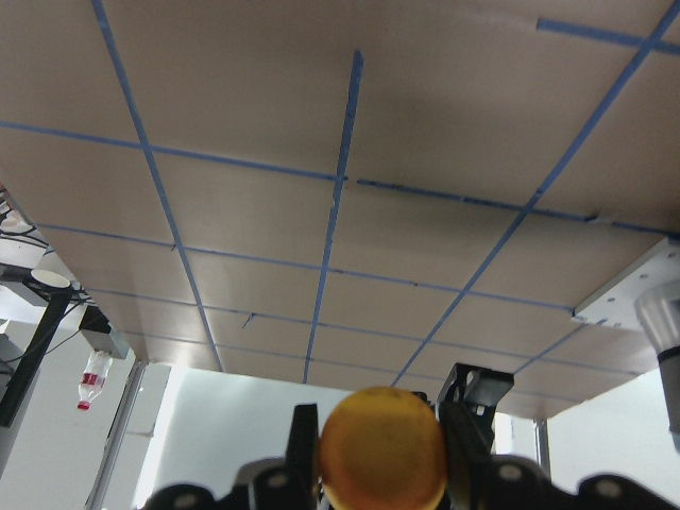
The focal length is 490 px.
> please estimate depth for pixel [211, 26]
I need it in centimeters. No need to be exact. Don't use digits.
Forty-four centimetres.
> what is distance of pixel [207, 86] to the camera
I need it in centimeters. No need to be exact. Don't use digits.
Fifty centimetres.
> How far would I have to move to get from pixel [153, 150] to pixel [523, 134] in a straight line? I need it in centimeters. No need to be exact. Don't use digits.
Forty-two centimetres.
> Roughly how far is pixel [211, 26] from pixel [384, 84] in the actual scene? I need it in centimeters. No need to be exact. Don't use digits.
Sixteen centimetres.
